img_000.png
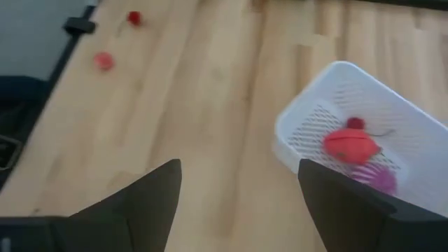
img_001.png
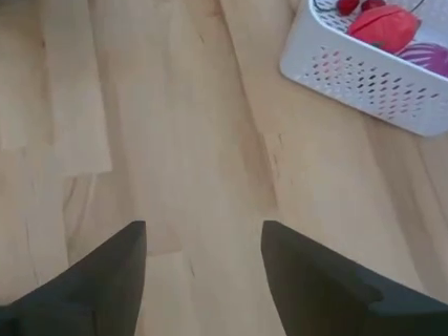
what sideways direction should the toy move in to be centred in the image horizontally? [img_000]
Left.
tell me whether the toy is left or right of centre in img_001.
Right.
